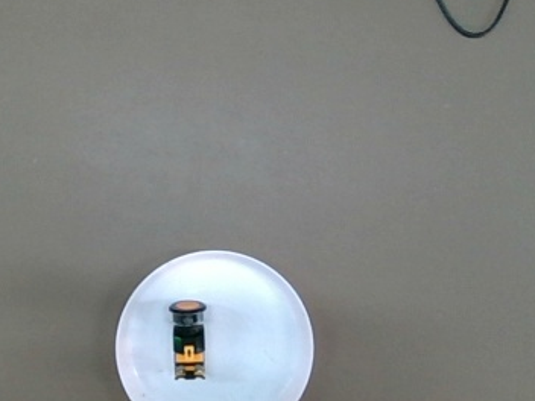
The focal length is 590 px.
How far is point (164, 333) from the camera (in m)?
0.565
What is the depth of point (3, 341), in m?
0.573
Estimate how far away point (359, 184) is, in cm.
56.2
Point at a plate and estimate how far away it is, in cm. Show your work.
Location: (257, 319)
Edge pixels: (116, 348), (312, 348)
Size in pixels = 312 - 116 = 196 px
Physical size ≈ 18.5 cm
Depth = focal length · physical size / size in pixels = 590 · 18.5 / 196 = 55.7 cm
